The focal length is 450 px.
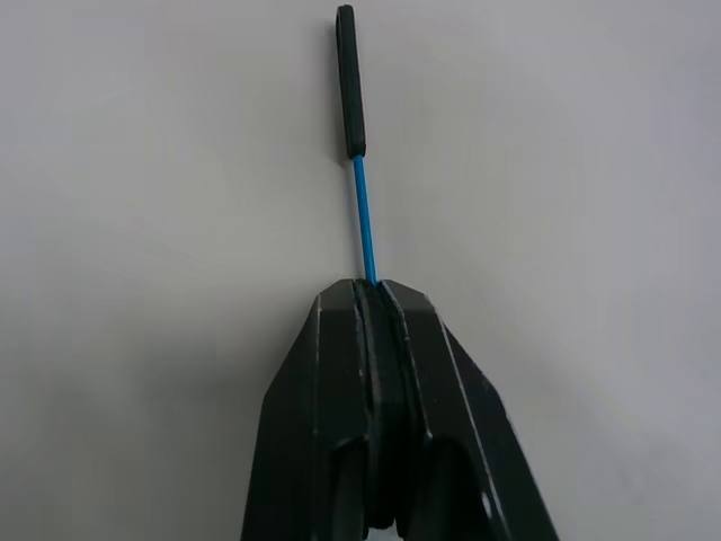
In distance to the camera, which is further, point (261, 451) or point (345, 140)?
point (345, 140)

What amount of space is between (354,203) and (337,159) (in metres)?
0.012

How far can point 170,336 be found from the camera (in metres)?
0.094

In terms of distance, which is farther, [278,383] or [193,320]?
[193,320]

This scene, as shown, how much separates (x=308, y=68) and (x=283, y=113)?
0.014 m

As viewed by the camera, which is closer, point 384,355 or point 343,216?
point 384,355

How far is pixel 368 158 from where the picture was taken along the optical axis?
108mm

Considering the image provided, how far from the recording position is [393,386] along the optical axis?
0.063 metres

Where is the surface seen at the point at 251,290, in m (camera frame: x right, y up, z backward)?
(-0.023, -0.004, -0.098)

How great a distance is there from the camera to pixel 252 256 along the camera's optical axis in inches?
3.94

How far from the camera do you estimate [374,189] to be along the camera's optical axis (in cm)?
10.7

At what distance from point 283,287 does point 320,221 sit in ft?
0.058

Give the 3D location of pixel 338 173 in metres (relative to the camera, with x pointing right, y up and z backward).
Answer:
(-0.004, 0.023, -0.106)

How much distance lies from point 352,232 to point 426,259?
0.019 metres

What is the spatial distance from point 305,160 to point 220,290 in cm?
3.6

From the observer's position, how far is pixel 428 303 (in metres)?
0.077

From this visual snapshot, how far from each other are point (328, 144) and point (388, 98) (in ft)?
0.066

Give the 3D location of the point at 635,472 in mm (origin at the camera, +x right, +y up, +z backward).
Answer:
(64, -46, -100)

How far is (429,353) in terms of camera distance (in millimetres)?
66

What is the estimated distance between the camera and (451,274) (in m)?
0.105

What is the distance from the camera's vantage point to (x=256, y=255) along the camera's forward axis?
10.0 centimetres
